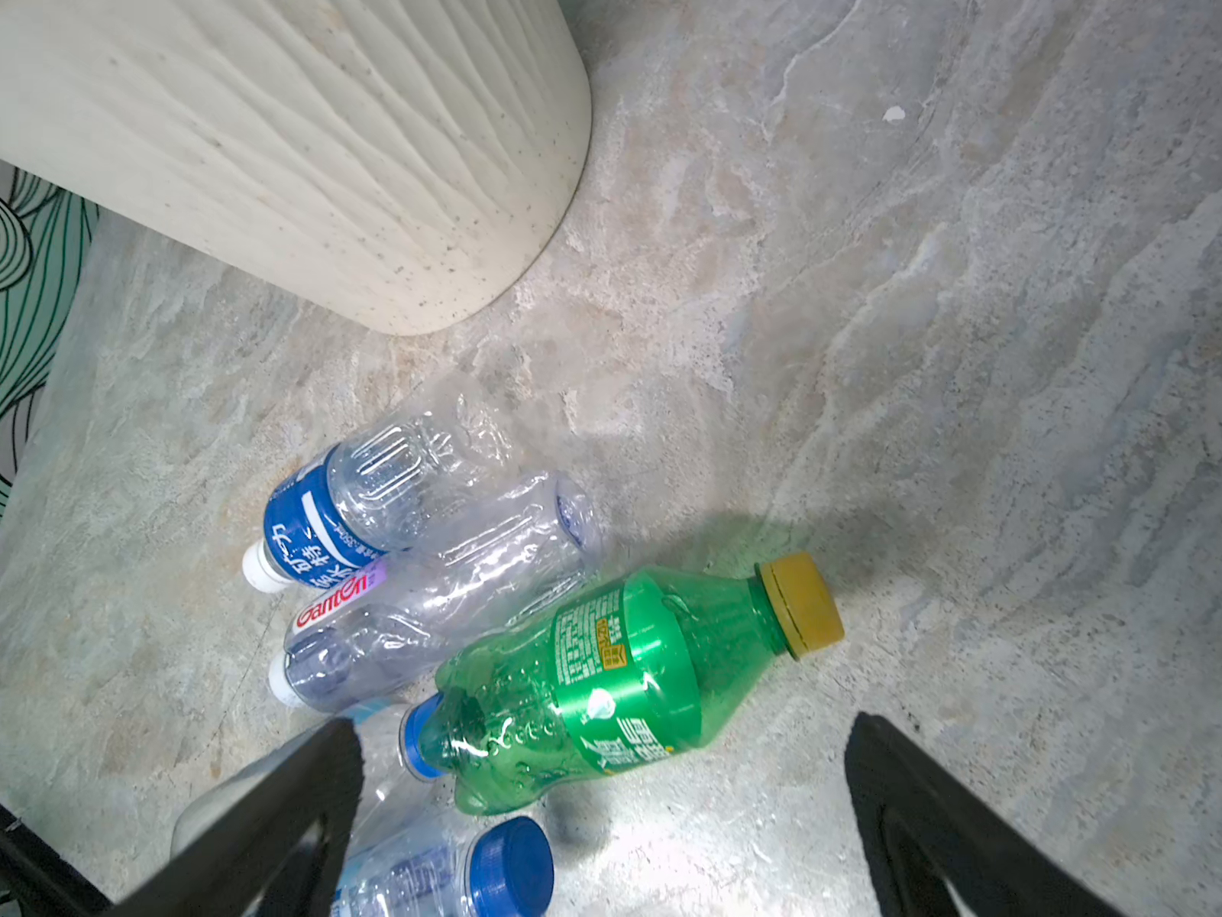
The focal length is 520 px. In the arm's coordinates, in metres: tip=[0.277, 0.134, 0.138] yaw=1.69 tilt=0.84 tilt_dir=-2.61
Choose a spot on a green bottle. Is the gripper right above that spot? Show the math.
Green bottle: pixel (609, 682)
Going straight down, the gripper lands at: (696, 688)
Offset right in the image ≈ -0.027 m
Offset up in the image ≈ 0.000 m
Image right, in the arm's axes = (cos(yaw), sin(yaw)) = (cos(1.69), sin(1.69)) = (-0.119, 0.993)
Image up, in the arm's axes = (-sin(yaw), cos(yaw)) = (-0.993, -0.119)
Move = offset right · image right + offset up · image up = -0.027 · (-0.119, 0.993) + 0.000 · (-0.993, -0.119) = (0.003, -0.027) m
New position = tip + move = (0.277, 0.134) + (0.003, -0.027) = (0.280, 0.107) m
Length of the move = √(0.003² + (-0.027)²) = 0.027 m
Lined up (within 0.02 m)? 0.027 ≥ 0.02, so no
